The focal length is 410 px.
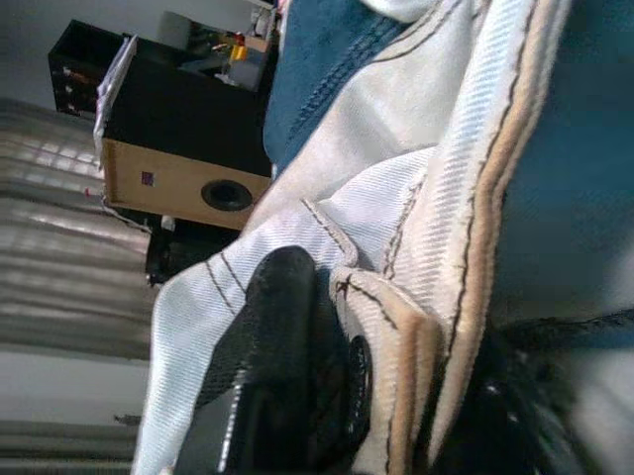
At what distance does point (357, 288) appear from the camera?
0.235 feet

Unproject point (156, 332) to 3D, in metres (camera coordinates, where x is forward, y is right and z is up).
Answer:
(0.104, -0.043, -0.024)

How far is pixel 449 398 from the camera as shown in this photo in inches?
2.19

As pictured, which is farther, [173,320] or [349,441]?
[173,320]

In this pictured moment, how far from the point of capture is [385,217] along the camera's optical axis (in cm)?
9.9

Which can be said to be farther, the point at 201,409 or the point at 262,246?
the point at 262,246

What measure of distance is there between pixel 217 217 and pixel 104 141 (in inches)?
11.42

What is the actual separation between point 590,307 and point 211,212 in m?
0.938

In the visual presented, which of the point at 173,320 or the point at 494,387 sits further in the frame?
the point at 173,320

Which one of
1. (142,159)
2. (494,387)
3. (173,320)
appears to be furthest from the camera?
(142,159)

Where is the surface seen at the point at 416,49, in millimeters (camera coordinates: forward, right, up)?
(102, 24, 48)

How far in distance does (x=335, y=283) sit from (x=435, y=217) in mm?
30

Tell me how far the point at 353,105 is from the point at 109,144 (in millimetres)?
835

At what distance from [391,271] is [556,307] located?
3.8 centimetres

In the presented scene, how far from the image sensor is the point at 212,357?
6.5cm

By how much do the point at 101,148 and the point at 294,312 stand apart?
0.884 meters

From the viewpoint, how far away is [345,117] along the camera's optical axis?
12.4 cm

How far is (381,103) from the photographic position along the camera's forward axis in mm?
113

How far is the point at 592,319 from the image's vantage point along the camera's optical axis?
7.8 centimetres

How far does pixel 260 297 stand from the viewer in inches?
2.79

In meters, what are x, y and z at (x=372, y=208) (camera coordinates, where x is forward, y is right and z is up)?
(0.104, 0.013, 0.008)

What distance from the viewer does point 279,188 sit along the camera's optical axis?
144 millimetres

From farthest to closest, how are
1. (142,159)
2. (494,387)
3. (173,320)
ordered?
(142,159), (173,320), (494,387)
